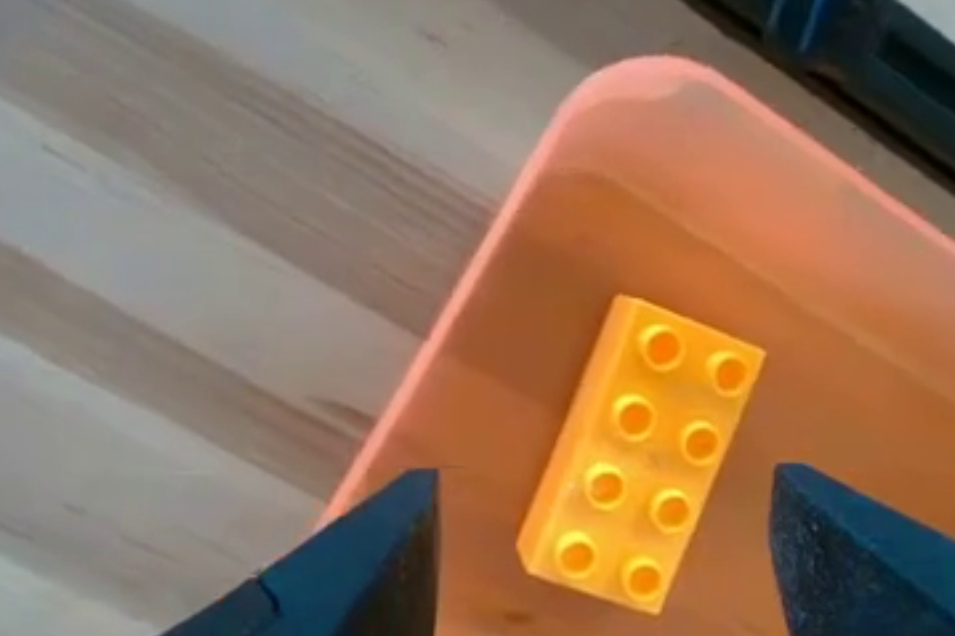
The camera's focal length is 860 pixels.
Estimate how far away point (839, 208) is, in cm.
15.4
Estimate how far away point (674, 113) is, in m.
0.156
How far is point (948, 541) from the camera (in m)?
0.082
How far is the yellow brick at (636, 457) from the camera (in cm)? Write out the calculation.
Real size ≈ 6.3 cm
Edge pixels: (583, 592), (692, 320)
Apparent size = √((692 − 583)² + (592 − 320)²) = 293 px
Distance = focal length × real size ÷ apparent size = 860 × 6.3 ÷ 293 = 18.5 cm
